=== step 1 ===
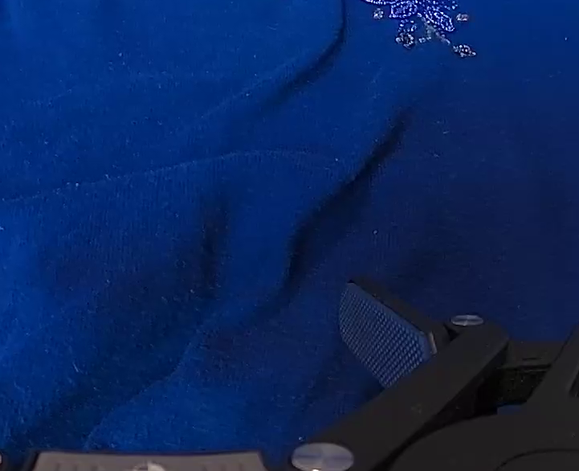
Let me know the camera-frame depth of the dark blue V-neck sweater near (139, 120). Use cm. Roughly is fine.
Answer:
25 centimeters
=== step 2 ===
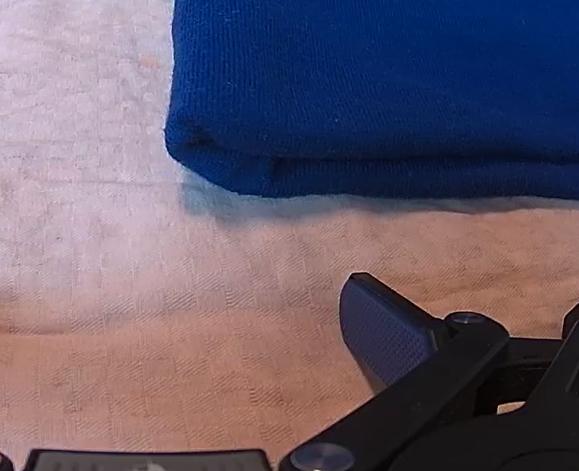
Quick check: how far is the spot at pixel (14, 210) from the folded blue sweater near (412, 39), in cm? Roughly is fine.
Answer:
14 centimeters
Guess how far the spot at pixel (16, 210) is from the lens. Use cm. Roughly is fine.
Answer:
16 centimeters
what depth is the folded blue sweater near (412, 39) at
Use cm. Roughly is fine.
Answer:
20 centimeters
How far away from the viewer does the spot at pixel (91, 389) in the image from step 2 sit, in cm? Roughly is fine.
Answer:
13 centimeters
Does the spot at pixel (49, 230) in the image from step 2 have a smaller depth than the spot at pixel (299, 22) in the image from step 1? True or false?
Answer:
True
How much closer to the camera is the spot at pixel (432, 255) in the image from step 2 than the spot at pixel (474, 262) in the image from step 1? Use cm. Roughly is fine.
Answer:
4 centimeters
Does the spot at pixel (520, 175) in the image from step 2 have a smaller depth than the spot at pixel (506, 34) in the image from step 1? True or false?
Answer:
True
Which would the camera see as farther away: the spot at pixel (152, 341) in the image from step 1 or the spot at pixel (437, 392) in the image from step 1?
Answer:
The spot at pixel (152, 341) in the image from step 1
